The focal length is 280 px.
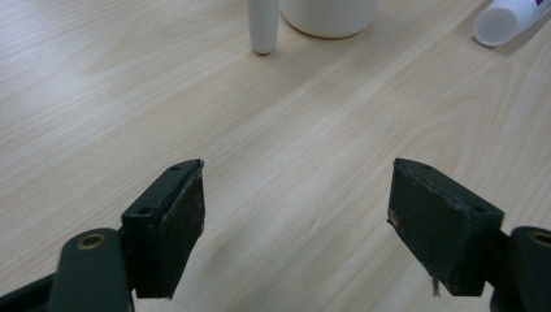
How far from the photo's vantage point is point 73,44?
0.621ft

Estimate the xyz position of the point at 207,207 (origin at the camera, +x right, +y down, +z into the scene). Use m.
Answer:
(-0.032, 0.024, 0.131)

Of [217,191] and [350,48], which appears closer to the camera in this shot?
[217,191]

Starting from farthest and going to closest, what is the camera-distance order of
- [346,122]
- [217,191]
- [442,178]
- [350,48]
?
[350,48] → [346,122] → [217,191] → [442,178]

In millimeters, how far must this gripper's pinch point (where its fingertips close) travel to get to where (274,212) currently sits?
27

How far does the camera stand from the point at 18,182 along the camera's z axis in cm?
13.4

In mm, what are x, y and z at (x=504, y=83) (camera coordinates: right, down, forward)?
(153, -48, 186)

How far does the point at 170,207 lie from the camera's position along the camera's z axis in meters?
0.068

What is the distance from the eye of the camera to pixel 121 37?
7.72 inches

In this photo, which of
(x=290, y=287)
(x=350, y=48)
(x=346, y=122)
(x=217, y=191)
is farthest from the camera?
(x=350, y=48)

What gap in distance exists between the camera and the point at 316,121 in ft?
0.530

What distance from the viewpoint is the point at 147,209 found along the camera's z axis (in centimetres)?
6.4

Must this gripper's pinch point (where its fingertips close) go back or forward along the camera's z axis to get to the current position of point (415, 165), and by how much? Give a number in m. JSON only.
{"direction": "back", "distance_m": 0.022}

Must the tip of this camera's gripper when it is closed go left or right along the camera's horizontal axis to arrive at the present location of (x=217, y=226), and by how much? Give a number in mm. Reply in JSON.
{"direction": "left", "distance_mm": 35}

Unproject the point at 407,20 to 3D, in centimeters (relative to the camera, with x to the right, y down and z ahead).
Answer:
(10.5, -10.8, 22.3)

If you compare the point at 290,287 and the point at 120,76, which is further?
the point at 120,76

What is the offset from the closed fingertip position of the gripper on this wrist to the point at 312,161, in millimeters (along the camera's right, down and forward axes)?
(10, -5, 33)

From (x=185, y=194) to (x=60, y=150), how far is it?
0.366 feet

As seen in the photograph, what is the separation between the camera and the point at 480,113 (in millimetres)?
171

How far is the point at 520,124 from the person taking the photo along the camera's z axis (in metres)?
0.167

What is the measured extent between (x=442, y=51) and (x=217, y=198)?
0.189 metres

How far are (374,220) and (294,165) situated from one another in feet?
0.152

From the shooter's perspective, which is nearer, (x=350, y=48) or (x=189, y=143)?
(x=189, y=143)

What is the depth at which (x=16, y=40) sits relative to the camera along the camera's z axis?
189 mm

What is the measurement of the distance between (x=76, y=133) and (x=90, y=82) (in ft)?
0.129

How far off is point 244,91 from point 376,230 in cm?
10.7
